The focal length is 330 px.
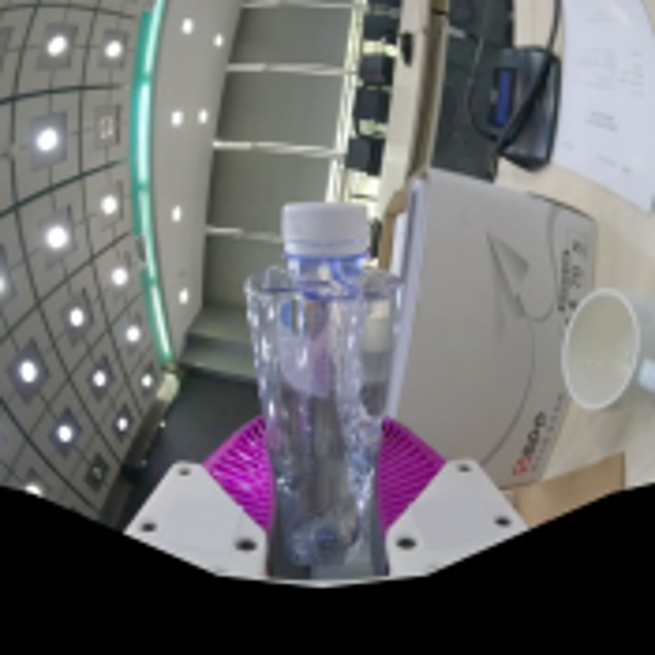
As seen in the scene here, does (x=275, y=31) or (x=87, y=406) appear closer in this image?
(x=87, y=406)

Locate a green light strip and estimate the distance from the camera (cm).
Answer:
(144, 147), 258.1 cm

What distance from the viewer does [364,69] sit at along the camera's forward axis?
356.3 cm

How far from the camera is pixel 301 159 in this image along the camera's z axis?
4.47m

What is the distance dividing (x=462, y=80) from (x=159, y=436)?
16.367 ft

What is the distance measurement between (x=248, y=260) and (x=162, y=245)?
180.1cm

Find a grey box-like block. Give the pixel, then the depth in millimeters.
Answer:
(484, 316), 256 millimeters

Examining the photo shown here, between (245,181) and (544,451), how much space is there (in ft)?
17.05

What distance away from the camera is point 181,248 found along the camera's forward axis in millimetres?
4125

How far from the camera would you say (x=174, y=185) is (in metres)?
3.44

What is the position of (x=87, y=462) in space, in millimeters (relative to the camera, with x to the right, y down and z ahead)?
(-2332, 1427, 2339)

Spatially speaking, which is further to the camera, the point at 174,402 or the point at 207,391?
the point at 207,391

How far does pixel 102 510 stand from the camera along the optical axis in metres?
2.60

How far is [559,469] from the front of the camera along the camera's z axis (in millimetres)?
270

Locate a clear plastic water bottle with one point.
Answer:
(316,379)

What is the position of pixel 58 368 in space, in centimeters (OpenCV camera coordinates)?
(-214.1, 41.1, 191.7)

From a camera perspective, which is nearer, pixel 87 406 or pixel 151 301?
pixel 87 406

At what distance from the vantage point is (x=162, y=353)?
4150 mm

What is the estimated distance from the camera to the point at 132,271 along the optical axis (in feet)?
9.83

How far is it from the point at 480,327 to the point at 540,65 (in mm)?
395

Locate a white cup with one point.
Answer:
(604, 346)

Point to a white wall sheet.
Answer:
[615, 69]
